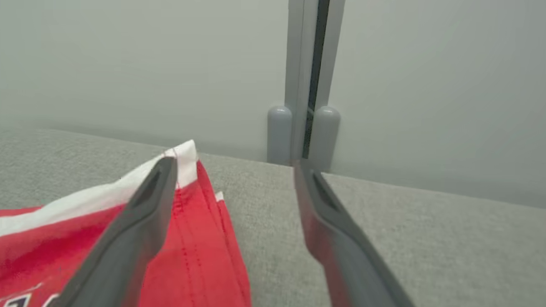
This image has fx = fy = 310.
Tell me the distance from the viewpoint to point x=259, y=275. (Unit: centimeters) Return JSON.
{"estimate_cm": 15.4}
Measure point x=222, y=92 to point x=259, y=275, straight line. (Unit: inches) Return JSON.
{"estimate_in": 14.2}
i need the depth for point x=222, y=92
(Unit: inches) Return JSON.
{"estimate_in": 18.6}
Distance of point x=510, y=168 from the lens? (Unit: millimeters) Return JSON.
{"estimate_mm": 461}
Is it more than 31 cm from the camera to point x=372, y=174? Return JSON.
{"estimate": true}
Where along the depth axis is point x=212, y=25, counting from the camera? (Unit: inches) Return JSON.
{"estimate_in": 16.1}
